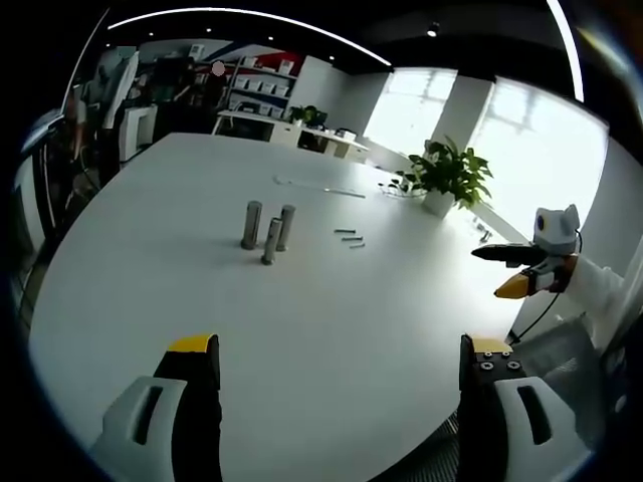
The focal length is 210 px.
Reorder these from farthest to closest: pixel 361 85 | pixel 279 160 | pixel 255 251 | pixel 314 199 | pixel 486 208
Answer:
pixel 361 85 → pixel 486 208 → pixel 279 160 → pixel 314 199 → pixel 255 251

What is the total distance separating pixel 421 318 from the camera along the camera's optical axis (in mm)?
284

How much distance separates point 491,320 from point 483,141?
2719mm

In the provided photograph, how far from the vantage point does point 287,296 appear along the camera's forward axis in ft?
0.779

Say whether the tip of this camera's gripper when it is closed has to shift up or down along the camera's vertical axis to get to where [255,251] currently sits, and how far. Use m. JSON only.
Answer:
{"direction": "up", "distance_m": 0.050}

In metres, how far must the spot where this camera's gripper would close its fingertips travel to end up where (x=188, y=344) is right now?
0.085

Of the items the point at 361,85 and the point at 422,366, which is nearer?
the point at 422,366

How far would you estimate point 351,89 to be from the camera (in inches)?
173.63

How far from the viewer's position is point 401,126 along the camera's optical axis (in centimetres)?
324.7

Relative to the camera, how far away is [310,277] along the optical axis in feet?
0.917

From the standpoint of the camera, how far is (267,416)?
12.1cm

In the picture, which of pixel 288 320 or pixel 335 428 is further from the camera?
pixel 288 320

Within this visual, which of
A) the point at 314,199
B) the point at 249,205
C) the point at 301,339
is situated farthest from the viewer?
the point at 314,199

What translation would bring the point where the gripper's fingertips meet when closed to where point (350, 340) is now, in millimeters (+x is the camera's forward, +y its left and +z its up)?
(100, -13, -45)

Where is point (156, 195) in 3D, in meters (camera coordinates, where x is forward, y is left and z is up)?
(0.288, 0.337, 0.094)

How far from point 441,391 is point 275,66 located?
578.8 cm

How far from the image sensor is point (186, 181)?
367 millimetres

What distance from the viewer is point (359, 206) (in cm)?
57.8

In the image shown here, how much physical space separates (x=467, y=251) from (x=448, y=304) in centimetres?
41.9

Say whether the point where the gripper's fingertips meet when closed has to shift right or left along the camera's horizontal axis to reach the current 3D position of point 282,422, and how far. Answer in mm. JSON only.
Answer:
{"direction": "left", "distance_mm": 45}

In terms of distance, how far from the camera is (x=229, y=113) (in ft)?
7.426

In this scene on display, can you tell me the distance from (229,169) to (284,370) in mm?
515

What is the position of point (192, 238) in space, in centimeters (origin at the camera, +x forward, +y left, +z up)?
(24.9, 19.9, 1.0)

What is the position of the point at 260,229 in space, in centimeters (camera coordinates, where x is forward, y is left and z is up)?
(32.7, 11.9, 2.6)

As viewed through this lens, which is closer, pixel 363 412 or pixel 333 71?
pixel 363 412

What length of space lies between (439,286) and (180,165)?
0.681 metres

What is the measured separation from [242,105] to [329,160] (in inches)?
174.55
